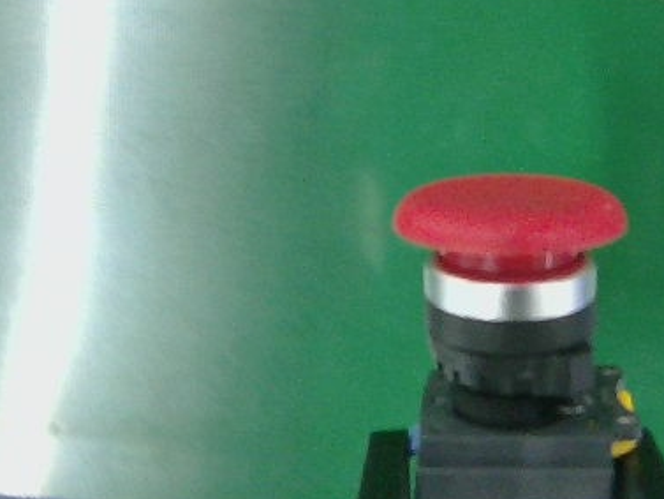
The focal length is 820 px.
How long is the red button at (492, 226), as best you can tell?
43 millimeters.
